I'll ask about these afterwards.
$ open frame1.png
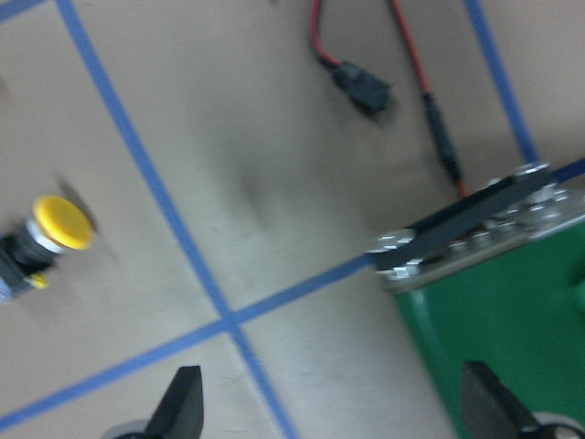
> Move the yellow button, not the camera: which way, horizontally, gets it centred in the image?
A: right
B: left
A
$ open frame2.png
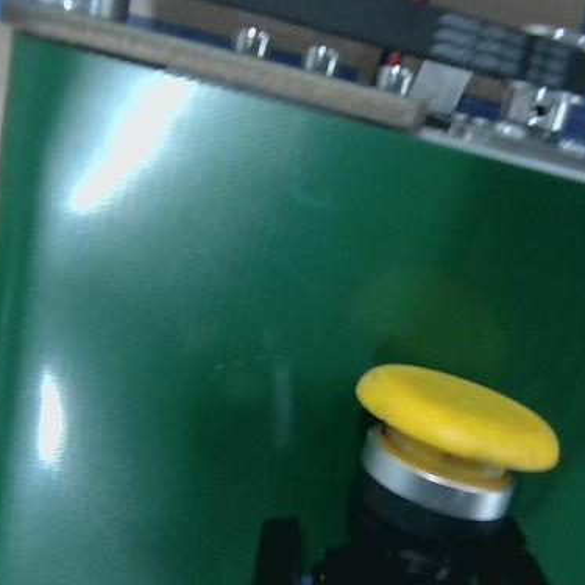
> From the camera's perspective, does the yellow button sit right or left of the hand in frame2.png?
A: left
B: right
B
